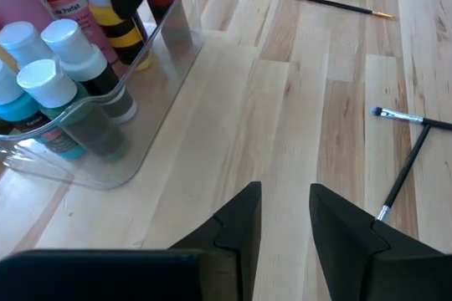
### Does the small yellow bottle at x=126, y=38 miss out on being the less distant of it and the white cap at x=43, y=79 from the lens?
yes

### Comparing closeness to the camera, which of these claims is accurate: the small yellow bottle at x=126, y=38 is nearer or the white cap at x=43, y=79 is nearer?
the white cap is nearer

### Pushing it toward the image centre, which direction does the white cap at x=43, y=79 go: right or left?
right

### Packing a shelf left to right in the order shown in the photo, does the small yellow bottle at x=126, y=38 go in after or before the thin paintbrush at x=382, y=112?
before

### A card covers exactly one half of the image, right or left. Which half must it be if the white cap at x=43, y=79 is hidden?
left

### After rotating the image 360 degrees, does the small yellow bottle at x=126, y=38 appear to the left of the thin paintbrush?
yes

